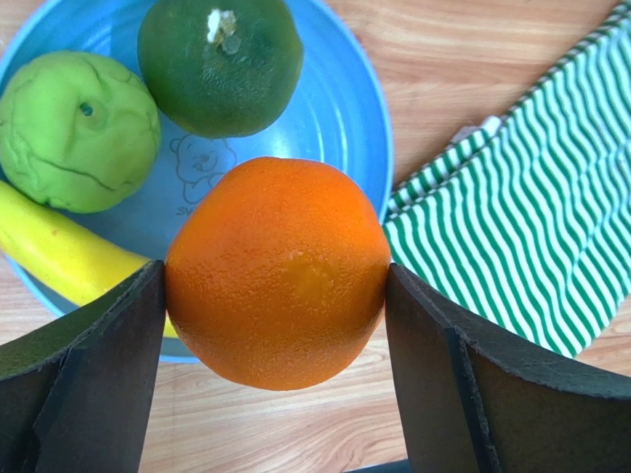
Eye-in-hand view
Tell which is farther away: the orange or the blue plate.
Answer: blue plate
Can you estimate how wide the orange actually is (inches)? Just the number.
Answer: 2.5
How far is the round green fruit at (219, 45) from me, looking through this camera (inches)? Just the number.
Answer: 7.5
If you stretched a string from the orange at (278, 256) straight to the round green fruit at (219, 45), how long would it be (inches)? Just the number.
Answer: 4.2
